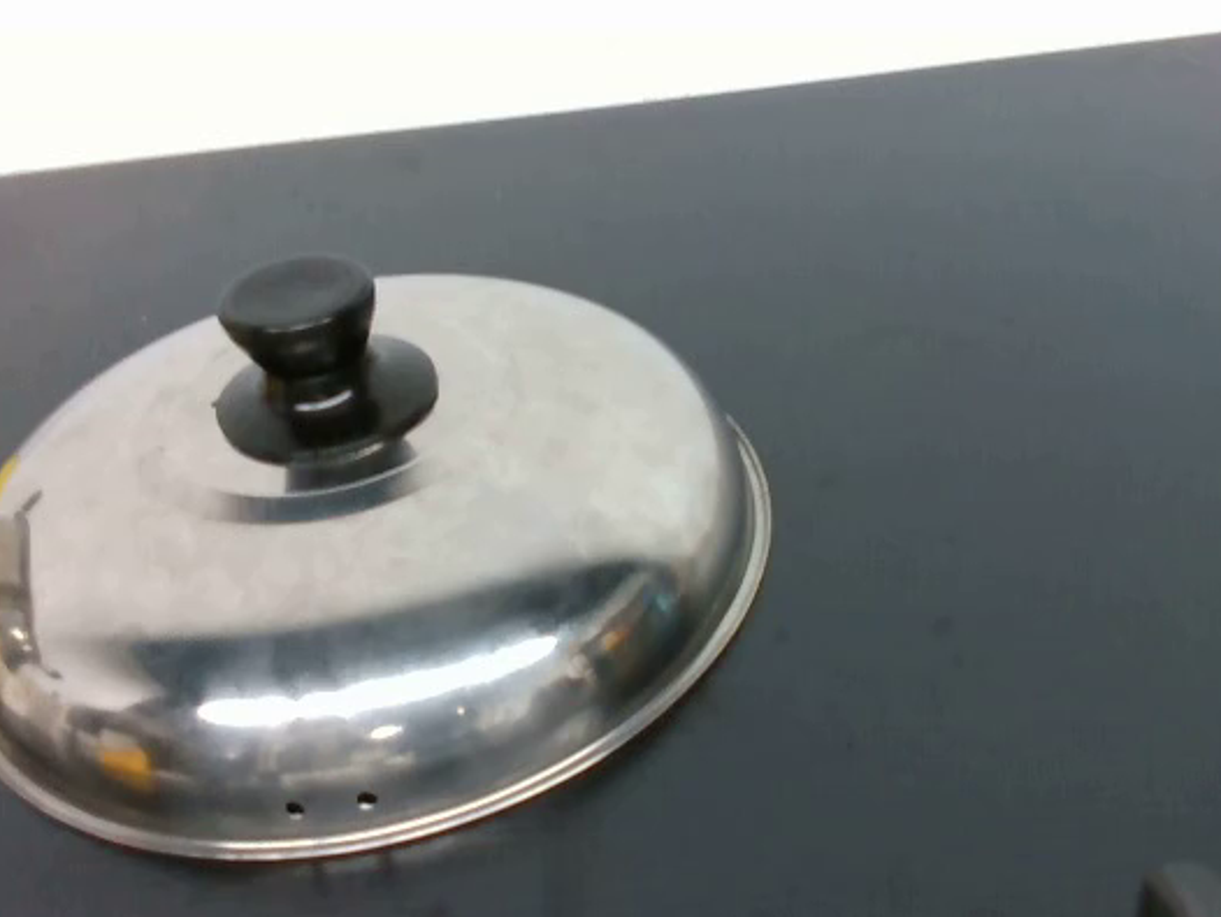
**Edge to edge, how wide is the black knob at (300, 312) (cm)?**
roughly 3.2 centimetres

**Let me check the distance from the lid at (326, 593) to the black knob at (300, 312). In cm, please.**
roughly 6.4 centimetres

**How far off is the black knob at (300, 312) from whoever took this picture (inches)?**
roughly 12.0 inches

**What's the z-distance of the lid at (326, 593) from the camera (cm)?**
roughly 28.9 centimetres

